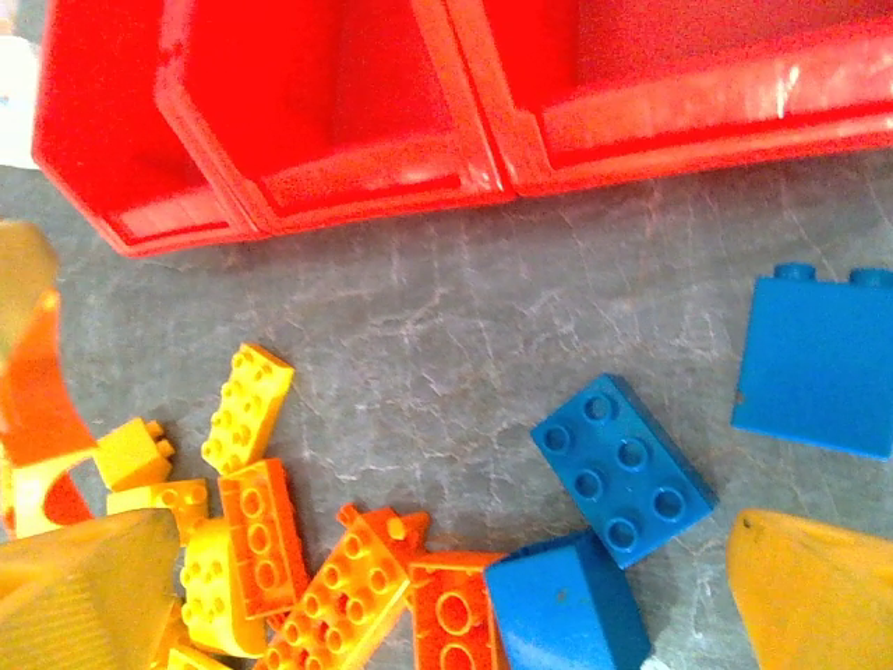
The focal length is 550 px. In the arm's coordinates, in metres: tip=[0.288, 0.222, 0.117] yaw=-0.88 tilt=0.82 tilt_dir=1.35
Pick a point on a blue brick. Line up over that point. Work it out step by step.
Blue brick: at (565, 610)
Going straight down, the gripper lands at: (602, 489)
Offset right in the image ≈ -0.008 m
Offset up in the image ≈ -0.032 m
Image right, in the arm's axes = (cos(yaw), sin(yaw)) = (cos(-0.88), sin(-0.88)) = (0.637, -0.771)
Image up, in the arm's axes = (-sin(yaw), cos(yaw)) = (0.771, 0.637)
Move = offset right · image right + offset up · image up = -0.008 · (0.637, -0.771) + (-0.032) · (0.771, 0.637) = (-0.030, -0.014) m
Goal = tip + move = (0.288, 0.222) + (-0.030, -0.014) = (0.258, 0.208) m
Distance to move = √((-0.030)² + (-0.014)²) = 0.033 m
Lined up to begin with (within 0.02 m)? 0.033 ≥ 0.02, so no
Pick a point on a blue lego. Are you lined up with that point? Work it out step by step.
Blue lego: at (618, 464)
Going straight down, the gripper lands at: (602, 489)
Offset right in the image ≈ 0.006 m
Offset up in the image ≈ 0.008 m
Image right, in the arm's axes = (cos(yaw), sin(yaw)) = (cos(-0.88), sin(-0.88)) = (0.637, -0.771)
Image up, in the arm's axes = (-sin(yaw), cos(yaw)) = (0.771, 0.637)
Move = offset right · image right + offset up · image up = 0.006 · (0.637, -0.771) + 0.008 · (0.771, 0.637) = (0.010, 0.000) m
Goal = tip + move = (0.288, 0.222) + (0.010, 0.000) = (0.298, 0.222) m
Distance to move = √(0.010² + 0.000²) = 0.010 m
Lined up (within 0.02 m)? 0.010 < 0.02, so yes
